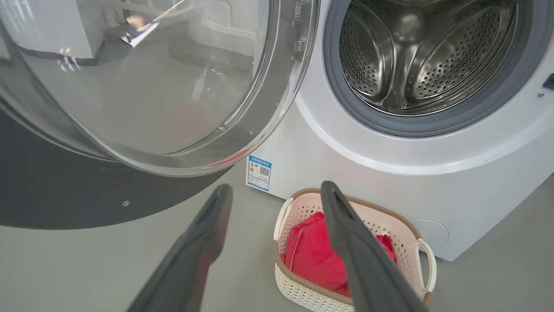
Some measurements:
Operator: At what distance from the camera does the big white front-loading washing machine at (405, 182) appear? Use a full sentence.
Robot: The big white front-loading washing machine at (405, 182) has a depth from the camera of 45.0 cm.
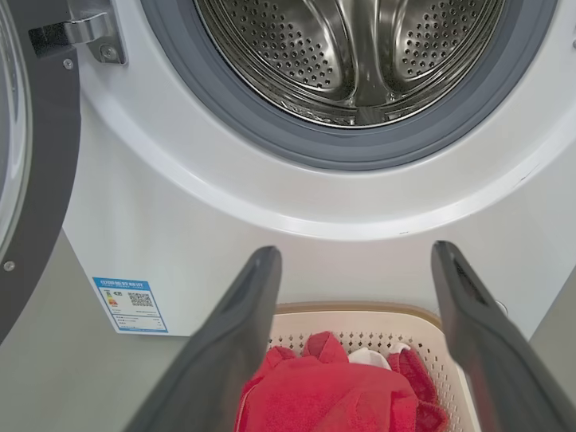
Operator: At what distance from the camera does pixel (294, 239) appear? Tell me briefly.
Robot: Pixel (294, 239) has a depth from the camera of 40.9 cm.
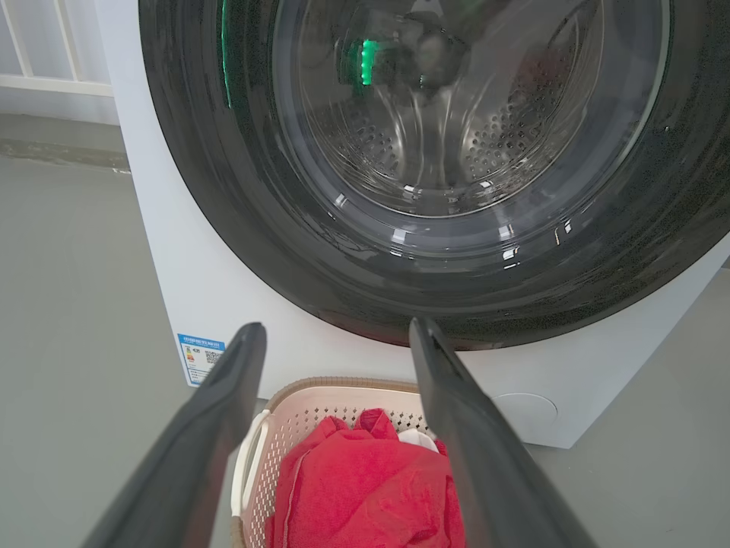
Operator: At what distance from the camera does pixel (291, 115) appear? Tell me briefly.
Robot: Pixel (291, 115) has a depth from the camera of 30.6 cm.
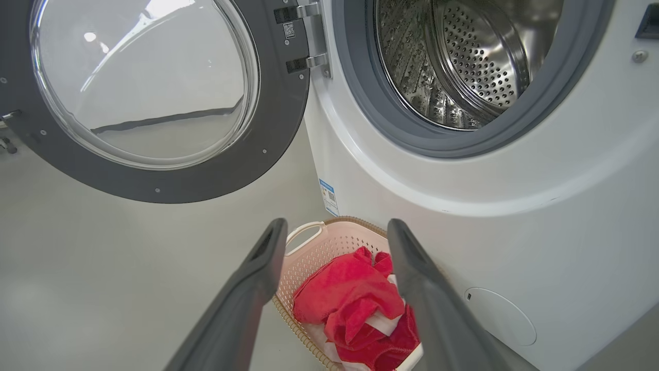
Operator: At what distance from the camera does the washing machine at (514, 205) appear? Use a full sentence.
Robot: The washing machine at (514, 205) has a depth from the camera of 26.4 cm.
